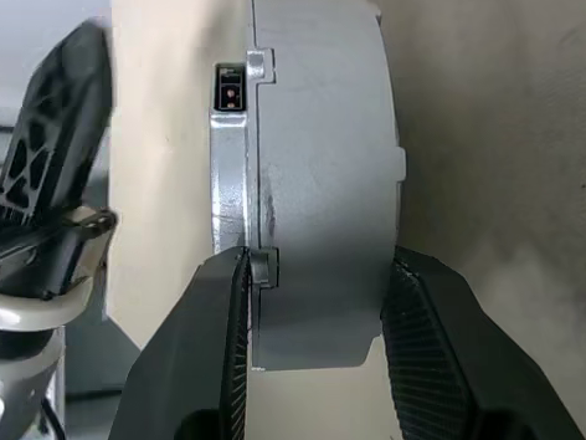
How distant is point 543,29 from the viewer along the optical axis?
0.323ft

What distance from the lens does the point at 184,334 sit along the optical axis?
0.223 feet

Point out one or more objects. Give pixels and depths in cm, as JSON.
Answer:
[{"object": "lid", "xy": [232, 174], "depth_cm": 9.3}]

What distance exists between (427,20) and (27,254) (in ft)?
0.468

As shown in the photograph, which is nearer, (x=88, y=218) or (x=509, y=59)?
(x=509, y=59)

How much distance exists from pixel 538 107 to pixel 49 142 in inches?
5.24

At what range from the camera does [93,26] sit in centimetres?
14.7

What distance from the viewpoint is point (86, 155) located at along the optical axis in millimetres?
156

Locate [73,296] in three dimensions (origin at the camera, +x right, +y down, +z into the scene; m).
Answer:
(-0.085, 0.030, 0.186)

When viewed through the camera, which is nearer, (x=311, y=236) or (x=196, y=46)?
(x=311, y=236)

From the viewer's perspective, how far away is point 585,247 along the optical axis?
0.304 feet

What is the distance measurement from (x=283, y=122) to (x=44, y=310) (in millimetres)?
139

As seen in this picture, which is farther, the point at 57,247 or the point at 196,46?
the point at 196,46

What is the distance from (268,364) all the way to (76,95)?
101mm

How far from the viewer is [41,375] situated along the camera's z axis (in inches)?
8.11

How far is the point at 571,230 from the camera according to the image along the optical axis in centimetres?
9.5

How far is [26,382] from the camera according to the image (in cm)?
19.9

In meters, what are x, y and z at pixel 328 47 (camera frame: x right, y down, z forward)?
(0.007, -0.034, 0.096)
